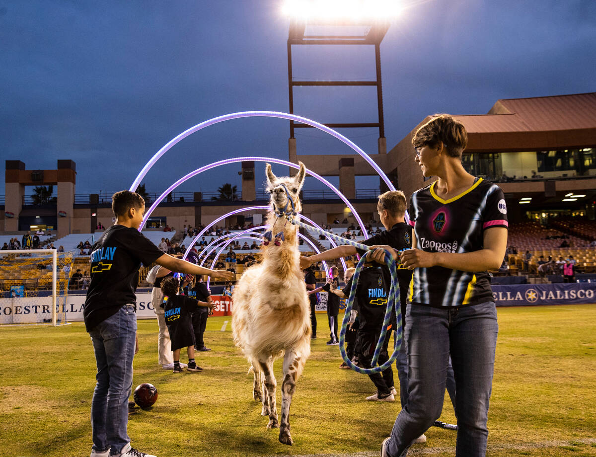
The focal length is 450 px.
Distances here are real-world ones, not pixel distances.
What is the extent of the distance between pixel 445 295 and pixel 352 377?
636 cm

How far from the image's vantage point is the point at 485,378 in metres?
2.68

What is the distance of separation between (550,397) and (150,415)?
5.70 m

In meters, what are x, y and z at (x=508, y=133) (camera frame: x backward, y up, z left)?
(-39.50, 8.23, -18.29)

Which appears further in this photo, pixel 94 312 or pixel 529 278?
pixel 529 278

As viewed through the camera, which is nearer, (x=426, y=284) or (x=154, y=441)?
(x=426, y=284)

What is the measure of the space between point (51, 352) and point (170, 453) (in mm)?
9135

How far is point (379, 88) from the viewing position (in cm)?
4969

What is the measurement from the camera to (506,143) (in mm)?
39406

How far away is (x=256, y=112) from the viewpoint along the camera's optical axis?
9.27 metres

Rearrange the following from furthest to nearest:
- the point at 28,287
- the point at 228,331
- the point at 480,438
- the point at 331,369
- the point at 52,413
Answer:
the point at 28,287
the point at 228,331
the point at 331,369
the point at 52,413
the point at 480,438

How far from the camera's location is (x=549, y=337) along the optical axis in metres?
12.9

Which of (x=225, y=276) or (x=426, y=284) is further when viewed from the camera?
(x=225, y=276)

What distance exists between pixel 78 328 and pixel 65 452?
15.7 metres

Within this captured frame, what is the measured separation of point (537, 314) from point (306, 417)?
17.6 metres

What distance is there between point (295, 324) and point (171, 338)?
4.84 meters

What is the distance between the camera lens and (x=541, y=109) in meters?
42.6

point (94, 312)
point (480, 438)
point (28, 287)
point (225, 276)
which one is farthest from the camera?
point (28, 287)

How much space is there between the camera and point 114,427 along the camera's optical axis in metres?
4.02

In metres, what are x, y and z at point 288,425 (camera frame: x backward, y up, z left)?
(-4.96, -2.15, 0.11)

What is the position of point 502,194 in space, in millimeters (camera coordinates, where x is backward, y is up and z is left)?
(-2883, 216, -1297)

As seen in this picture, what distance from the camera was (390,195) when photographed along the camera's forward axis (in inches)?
195

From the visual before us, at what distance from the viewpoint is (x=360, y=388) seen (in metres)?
7.70
